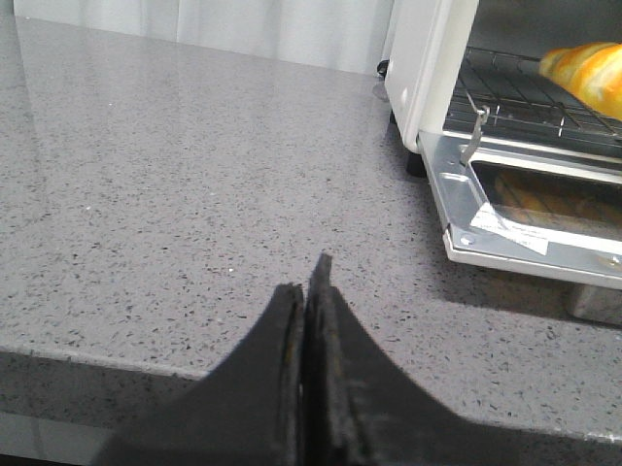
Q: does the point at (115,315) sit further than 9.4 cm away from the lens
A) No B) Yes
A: B) Yes
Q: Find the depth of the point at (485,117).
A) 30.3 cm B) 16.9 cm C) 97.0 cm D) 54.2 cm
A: A) 30.3 cm
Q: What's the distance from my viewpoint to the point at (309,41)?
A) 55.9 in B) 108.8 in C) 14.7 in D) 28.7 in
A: D) 28.7 in
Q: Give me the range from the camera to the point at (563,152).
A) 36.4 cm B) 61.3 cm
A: A) 36.4 cm
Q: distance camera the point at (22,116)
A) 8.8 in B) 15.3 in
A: B) 15.3 in
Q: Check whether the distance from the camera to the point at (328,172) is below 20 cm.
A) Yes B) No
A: B) No
